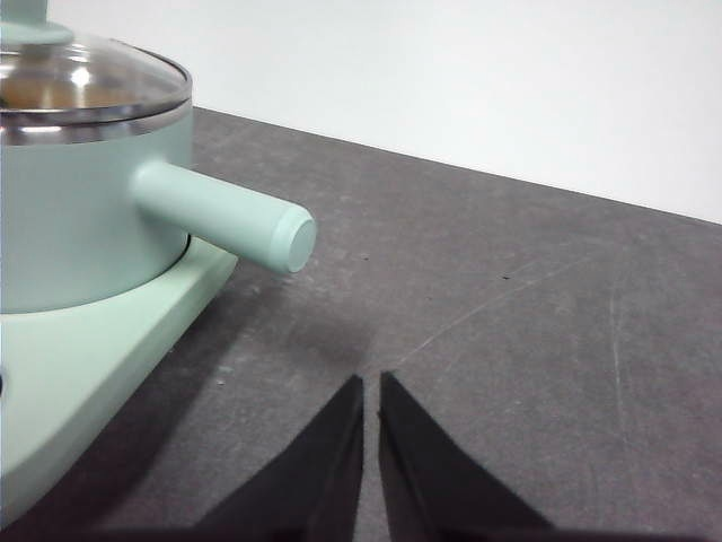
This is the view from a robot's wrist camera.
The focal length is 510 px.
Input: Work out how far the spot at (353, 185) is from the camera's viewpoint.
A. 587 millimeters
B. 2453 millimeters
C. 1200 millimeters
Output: A
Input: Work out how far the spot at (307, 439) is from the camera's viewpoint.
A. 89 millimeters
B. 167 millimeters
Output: A
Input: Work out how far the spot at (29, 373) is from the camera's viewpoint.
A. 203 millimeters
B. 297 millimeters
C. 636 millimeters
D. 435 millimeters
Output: A
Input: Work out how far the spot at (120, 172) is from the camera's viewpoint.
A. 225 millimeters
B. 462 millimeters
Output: A
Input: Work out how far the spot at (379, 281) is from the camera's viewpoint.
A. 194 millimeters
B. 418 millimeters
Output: B
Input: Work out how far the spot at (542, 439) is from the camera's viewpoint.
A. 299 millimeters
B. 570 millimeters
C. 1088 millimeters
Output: A
